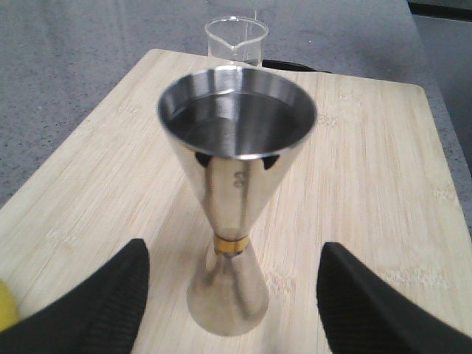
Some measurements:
<question>how far sideways is the lemon from the tool tip
(Unit: inches)</question>
<answer>3.3 inches left</answer>
<question>How far is the jigger from the tool's pointing line, up or down, in the wrist camera image in inches?</question>
<answer>1.7 inches up</answer>
<question>In the hand cam, gripper up or down to aim squarely at the lemon?</question>
<answer>down</answer>
<question>Distance from the jaw tips to the lemon along the approach axis in inches?</question>
<answer>0.5 inches</answer>
<question>Suppose you drive the end effector forward by 0.3 inches. Would you still come up short of the jigger? Reply YES or NO.</question>
<answer>YES</answer>
